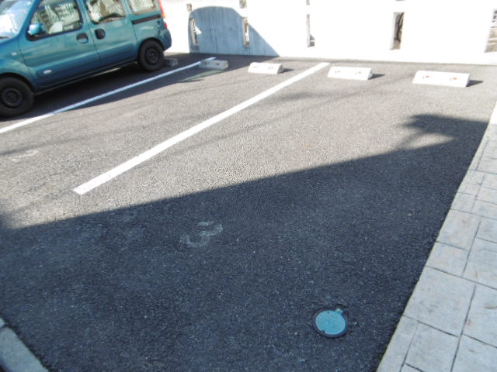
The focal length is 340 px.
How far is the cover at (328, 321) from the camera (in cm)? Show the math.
Opposite edges: (313, 323), (347, 323)
Actual span: about 15.4 cm
Span in the image = 347 - 313 = 34 px
Depth = focal length * actual span / span in the image = 340 * 15.4 / 34 = 154.0 cm
